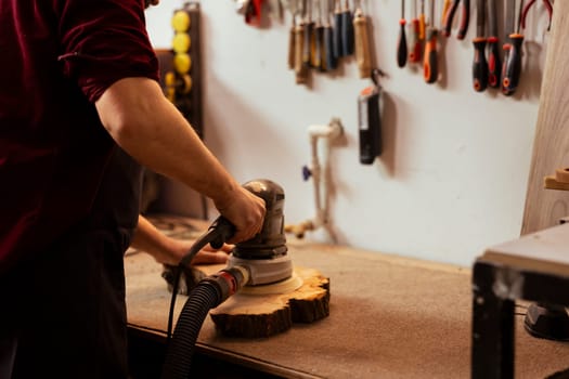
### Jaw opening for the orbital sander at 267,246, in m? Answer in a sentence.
The real width of the orbital sander at 267,246 is roughly 0.10 m.

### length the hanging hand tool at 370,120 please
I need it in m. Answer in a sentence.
In the real world, the longest dimension of the hanging hand tool at 370,120 is about 0.21 m.

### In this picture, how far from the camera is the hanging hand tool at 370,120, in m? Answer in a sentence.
Along the camera's viewing axis, the hanging hand tool at 370,120 is 2.56 m out.

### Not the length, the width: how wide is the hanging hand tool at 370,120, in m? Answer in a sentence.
To fit around the hanging hand tool at 370,120, the fingers should spread 0.05 m.

